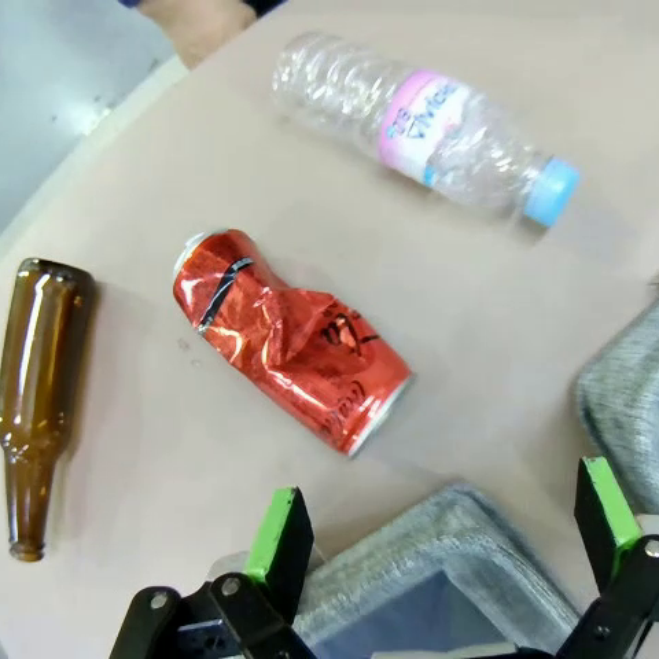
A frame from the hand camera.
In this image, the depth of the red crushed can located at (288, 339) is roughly 22 centimeters.
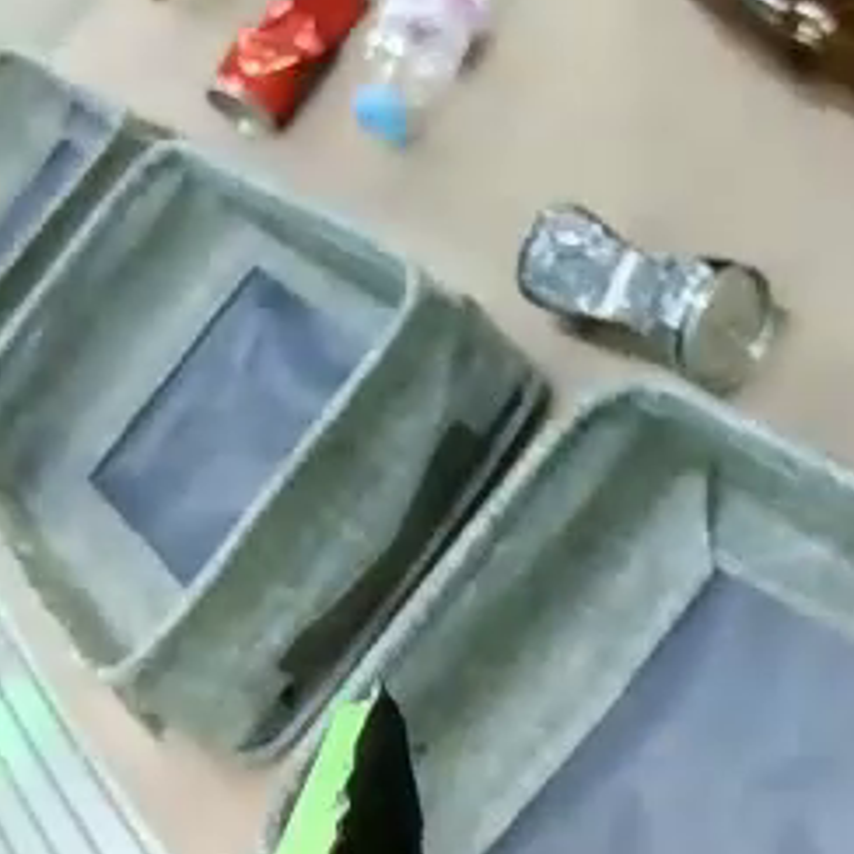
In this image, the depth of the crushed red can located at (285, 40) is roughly 77 centimeters.
